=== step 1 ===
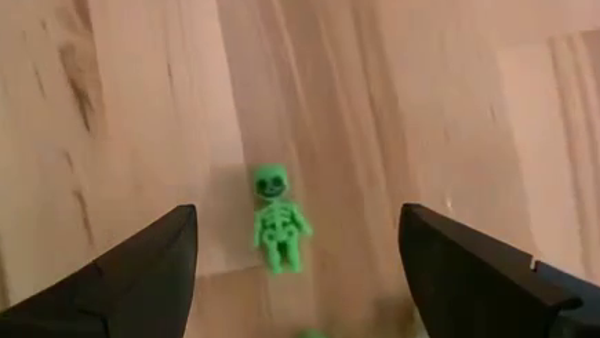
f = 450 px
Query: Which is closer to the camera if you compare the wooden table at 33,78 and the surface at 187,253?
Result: the surface at 187,253
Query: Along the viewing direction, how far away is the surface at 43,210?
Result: around 6 inches
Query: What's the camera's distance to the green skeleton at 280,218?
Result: around 6 inches
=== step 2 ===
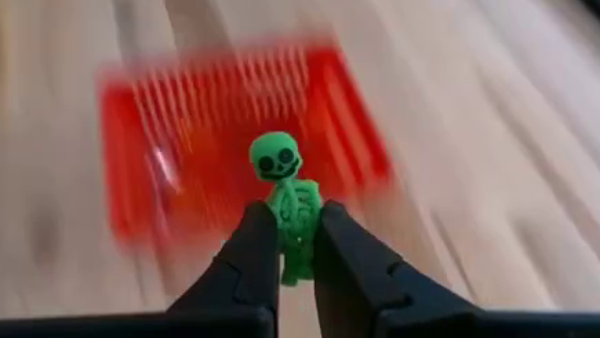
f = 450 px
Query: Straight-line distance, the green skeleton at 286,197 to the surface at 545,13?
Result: around 16 inches
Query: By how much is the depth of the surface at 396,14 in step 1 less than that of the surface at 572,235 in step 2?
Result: 6 inches
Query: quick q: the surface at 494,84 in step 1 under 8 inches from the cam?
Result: yes
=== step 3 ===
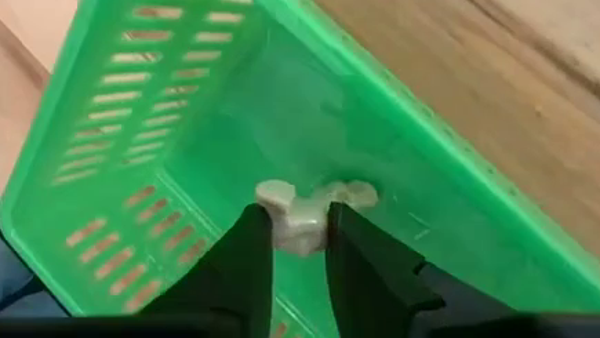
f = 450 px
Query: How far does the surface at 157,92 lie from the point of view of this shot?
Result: around 5 inches
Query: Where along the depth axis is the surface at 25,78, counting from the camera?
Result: around 7 inches
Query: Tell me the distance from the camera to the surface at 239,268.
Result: around 3 inches
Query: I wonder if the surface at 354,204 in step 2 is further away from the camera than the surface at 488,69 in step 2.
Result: no
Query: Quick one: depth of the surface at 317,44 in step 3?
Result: around 3 inches
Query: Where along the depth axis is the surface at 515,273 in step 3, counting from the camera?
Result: around 5 inches
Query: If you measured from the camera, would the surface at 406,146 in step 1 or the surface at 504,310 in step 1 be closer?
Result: the surface at 504,310 in step 1
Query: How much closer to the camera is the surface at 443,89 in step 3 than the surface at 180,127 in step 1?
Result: 1 inch
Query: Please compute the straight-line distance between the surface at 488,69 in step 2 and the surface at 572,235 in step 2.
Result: around 6 inches
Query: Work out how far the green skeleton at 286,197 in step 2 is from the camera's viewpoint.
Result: around 4 inches
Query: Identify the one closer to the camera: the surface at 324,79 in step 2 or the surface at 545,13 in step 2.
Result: the surface at 324,79 in step 2
